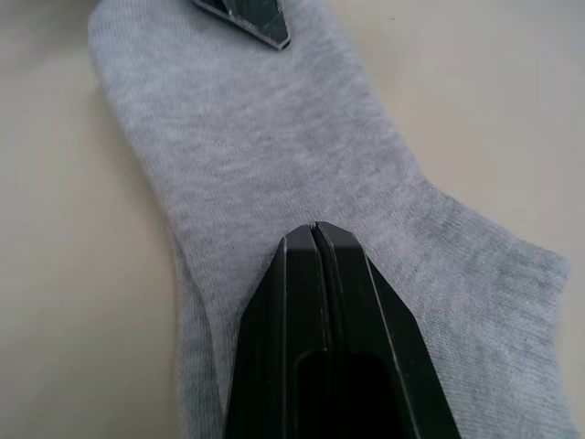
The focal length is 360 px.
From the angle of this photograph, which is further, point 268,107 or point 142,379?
point 268,107

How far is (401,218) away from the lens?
10.2 cm

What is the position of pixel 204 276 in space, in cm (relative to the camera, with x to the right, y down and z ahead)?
(-2.2, 1.4, 8.7)

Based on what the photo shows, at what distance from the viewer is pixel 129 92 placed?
107 millimetres

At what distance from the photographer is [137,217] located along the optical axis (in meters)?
0.097

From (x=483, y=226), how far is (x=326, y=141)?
0.167ft

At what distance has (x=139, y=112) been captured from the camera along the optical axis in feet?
0.344

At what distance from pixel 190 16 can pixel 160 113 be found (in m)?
0.041

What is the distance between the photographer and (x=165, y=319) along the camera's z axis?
0.084 metres

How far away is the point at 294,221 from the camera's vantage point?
0.325 ft

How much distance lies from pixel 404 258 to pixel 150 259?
6.6cm

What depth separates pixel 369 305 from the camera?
0.063 metres

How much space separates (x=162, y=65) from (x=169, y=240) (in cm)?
5.8

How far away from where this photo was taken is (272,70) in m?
0.121

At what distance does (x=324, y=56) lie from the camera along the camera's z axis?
124 mm

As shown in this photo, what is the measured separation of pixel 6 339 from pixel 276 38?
117mm

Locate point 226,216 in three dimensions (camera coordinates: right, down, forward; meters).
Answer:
(-0.018, 0.000, 0.095)

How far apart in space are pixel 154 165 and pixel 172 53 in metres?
0.042

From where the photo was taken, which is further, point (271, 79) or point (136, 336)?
point (271, 79)

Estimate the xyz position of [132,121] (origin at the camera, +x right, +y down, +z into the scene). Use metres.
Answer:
(-0.048, -0.028, 0.104)

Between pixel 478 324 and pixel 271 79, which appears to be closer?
pixel 478 324
